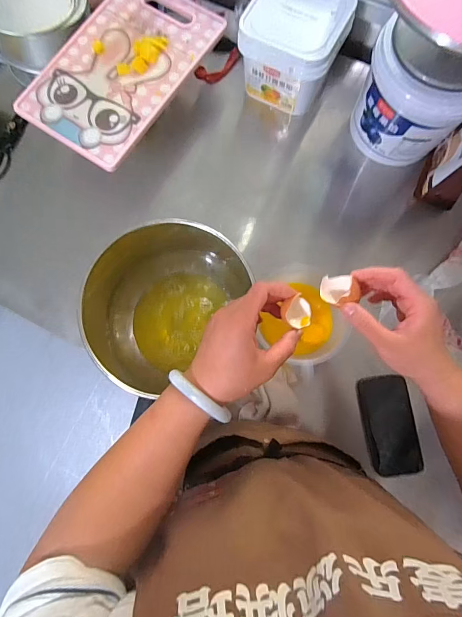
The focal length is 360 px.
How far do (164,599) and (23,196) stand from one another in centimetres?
72.4

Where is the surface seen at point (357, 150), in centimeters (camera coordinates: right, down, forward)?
(26.5, -33.3, 74.6)

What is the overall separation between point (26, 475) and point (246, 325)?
1.330m

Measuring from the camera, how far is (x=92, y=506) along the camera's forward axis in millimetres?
326

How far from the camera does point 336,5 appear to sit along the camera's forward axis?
603 mm

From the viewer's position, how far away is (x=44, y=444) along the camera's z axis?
1.283 m

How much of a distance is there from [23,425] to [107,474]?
119.0 centimetres

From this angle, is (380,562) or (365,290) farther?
(365,290)

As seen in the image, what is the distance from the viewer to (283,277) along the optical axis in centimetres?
64.3

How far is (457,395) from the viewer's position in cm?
36.7

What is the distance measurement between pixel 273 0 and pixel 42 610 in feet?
2.824

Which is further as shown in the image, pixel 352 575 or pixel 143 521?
pixel 143 521

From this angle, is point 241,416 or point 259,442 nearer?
point 259,442

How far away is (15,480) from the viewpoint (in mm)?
1281

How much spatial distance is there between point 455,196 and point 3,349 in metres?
1.491

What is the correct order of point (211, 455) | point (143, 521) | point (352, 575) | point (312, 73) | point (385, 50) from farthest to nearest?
point (312, 73), point (385, 50), point (211, 455), point (143, 521), point (352, 575)

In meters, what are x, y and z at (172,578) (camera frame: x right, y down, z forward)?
(-0.044, 0.202, 0.274)

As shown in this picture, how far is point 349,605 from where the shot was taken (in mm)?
229

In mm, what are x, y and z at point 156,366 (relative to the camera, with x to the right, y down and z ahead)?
(-128, 99, 609)

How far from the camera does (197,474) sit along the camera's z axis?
1.521ft

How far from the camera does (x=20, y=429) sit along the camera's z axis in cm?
129.6

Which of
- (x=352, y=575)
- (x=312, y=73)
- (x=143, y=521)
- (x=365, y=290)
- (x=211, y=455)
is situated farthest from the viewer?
(x=312, y=73)

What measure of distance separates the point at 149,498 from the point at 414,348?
294 mm
